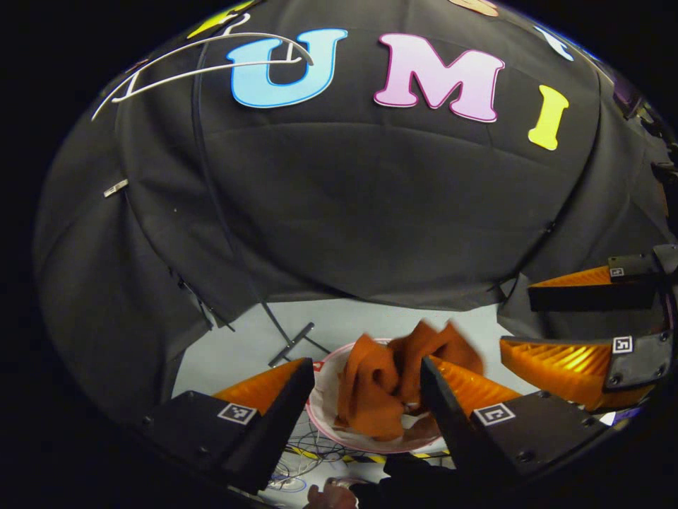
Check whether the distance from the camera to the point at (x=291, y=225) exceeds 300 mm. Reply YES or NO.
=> YES
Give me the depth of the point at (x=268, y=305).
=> 1283 mm
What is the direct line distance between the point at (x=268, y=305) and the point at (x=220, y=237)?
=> 590 mm
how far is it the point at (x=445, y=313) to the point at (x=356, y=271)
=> 627 mm
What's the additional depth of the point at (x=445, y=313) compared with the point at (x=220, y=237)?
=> 264 mm
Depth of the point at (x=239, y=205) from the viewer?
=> 756 mm
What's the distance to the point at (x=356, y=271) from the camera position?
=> 980 mm
